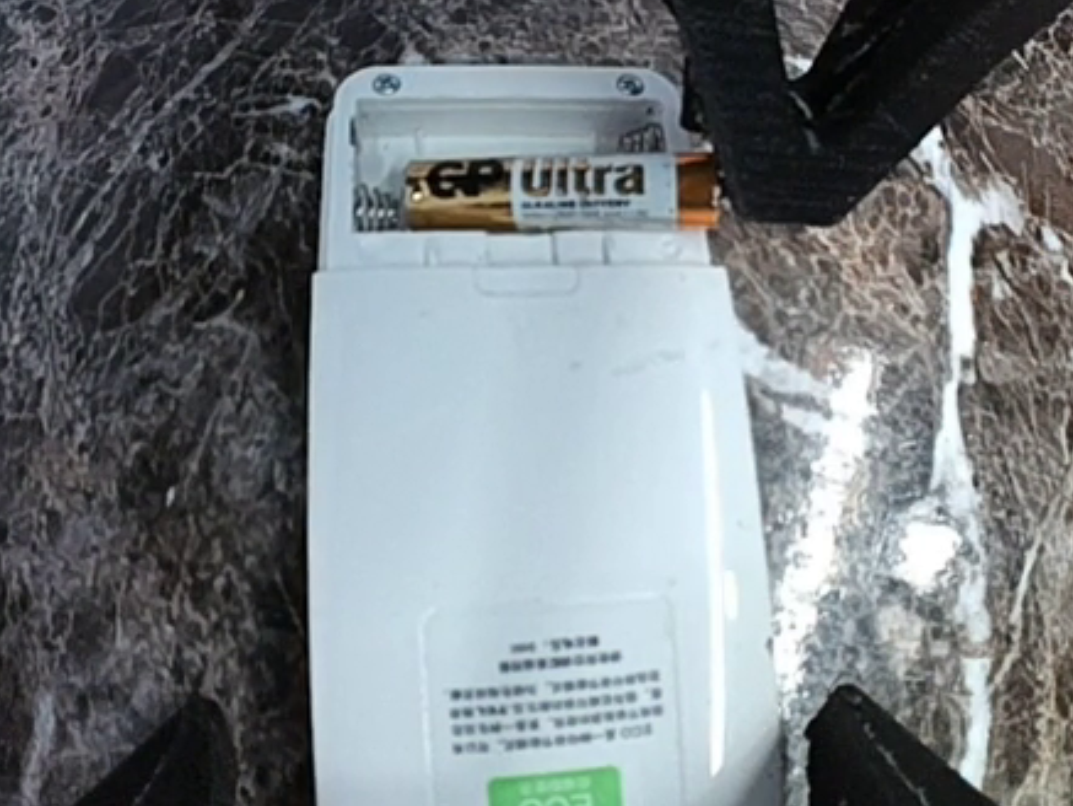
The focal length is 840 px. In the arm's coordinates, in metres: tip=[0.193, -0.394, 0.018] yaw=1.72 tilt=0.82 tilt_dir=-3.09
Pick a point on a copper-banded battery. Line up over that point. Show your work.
Copper-banded battery: pixel (524, 195)
Going straight down, the gripper lands at: (527, 744)
Gap right in the image ≈ -0.001 m
Gap up in the image ≈ 0.069 m
Image right, in the arm's axes = (cos(yaw), sin(yaw)) = (cos(1.72), sin(1.72)) = (-0.149, 0.989)
Image up, in the arm's axes = (-sin(yaw), cos(yaw)) = (-0.989, -0.149)
Move = gap right × image right + gap up × image up = -0.001 × (-0.149, 0.989) + 0.069 × (-0.989, -0.149) = (-0.068, -0.011) m
New position = tip + move = (0.193, -0.394) + (-0.068, -0.011) = (0.125, -0.405) m
Length of the move = √((-0.068)² + (-0.011)²) = 0.069 m
Lined up before moving (within 0.02 m)? 0.069 ≥ 0.02, so no
